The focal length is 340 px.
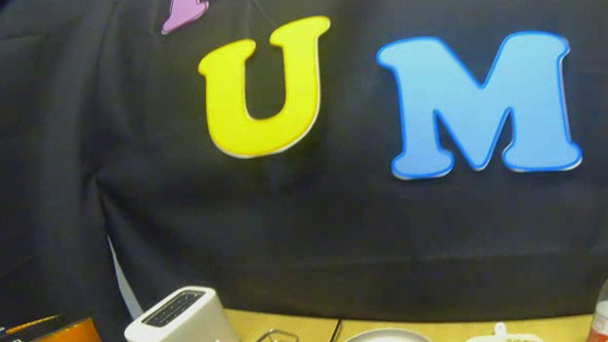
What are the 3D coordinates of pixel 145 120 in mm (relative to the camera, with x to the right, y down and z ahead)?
(-417, -167, 780)

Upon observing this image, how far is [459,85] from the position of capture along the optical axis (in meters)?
0.53

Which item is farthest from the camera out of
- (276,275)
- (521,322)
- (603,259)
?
(276,275)

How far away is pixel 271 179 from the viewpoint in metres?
0.69

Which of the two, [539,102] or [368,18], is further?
[368,18]

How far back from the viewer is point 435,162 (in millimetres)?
553

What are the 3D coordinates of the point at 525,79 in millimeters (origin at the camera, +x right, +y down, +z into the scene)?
(369, -211, 471)

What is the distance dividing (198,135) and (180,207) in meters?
0.20

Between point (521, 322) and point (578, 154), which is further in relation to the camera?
point (521, 322)

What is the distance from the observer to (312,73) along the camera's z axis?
0.64 m

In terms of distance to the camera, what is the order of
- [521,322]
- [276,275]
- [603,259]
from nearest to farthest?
[603,259] < [521,322] < [276,275]

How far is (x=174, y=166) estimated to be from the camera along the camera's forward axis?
0.77 metres

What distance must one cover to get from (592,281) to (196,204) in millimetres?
902

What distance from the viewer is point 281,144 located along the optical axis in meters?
0.67

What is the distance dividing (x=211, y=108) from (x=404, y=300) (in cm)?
64.4

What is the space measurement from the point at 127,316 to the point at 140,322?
0.36 meters

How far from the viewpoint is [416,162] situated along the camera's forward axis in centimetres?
56.8

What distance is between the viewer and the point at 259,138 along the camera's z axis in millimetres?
688

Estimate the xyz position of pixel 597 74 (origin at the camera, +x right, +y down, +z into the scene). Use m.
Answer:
(0.500, -0.249, 0.404)

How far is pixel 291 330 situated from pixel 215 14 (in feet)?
2.88

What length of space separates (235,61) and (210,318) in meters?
0.60

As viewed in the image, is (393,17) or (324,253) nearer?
(393,17)

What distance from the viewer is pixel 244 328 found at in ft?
2.38
